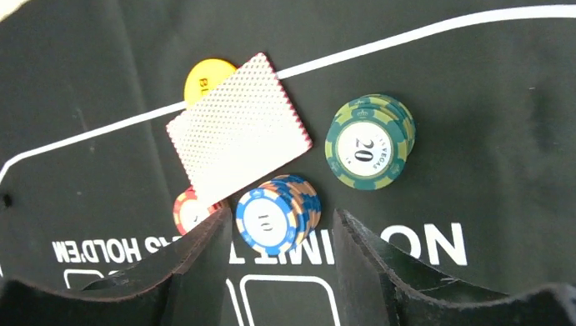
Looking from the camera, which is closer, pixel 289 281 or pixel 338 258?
pixel 338 258

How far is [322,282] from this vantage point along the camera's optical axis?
222 millimetres

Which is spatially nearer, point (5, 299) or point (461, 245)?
point (5, 299)

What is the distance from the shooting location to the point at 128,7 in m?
0.25

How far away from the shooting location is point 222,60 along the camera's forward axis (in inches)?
8.67

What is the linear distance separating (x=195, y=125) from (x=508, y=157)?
17.9cm

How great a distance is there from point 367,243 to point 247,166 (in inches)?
5.12

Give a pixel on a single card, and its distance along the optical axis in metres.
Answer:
[240,131], 0.223 metres

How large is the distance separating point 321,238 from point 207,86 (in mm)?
118

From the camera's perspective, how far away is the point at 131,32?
0.26m

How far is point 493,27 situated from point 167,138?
20.7 centimetres

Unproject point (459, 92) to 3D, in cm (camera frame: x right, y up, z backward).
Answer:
(7.8, 3.2, -16.6)

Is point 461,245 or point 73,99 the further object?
point 73,99

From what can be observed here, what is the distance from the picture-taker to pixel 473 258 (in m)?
0.18

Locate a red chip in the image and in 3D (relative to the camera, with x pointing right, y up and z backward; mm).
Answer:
(188,212), at (-68, -34, -245)

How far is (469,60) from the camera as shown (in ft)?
0.53

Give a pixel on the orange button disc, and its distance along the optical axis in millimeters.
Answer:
(202, 81), 229 millimeters

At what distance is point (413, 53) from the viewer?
0.565ft

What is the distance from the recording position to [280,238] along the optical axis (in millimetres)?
202

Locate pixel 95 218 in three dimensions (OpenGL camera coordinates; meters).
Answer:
(-0.175, -0.050, -0.323)
